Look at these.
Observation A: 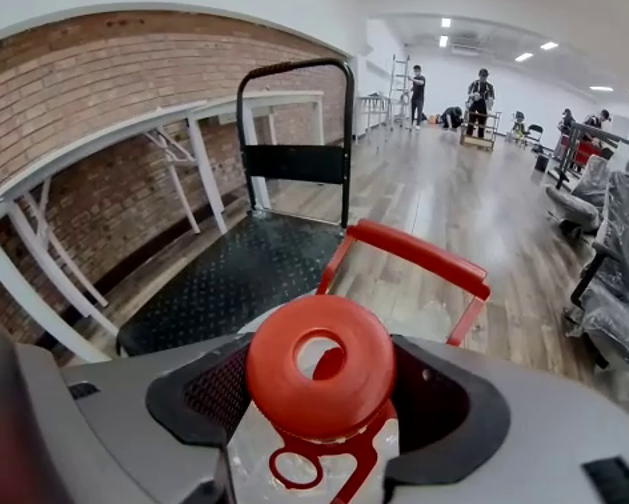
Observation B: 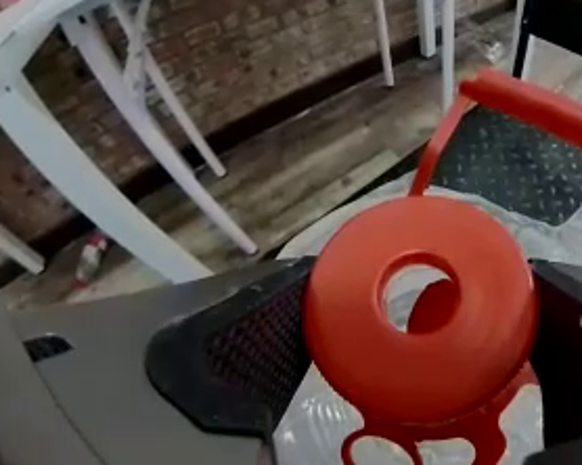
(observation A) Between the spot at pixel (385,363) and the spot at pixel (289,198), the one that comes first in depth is the spot at pixel (385,363).
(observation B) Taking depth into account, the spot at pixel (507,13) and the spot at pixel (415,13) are 693 mm apart.
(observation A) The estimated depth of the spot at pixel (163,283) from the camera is 936 mm.
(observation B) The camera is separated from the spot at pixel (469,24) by 1087 mm.
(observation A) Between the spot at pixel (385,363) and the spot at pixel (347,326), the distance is 22 mm.
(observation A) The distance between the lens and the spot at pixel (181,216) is 1228 mm.
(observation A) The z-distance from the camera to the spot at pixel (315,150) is 671 mm.
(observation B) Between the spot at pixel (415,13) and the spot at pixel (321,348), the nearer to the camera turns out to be the spot at pixel (321,348).
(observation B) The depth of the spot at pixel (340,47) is 1044 mm.
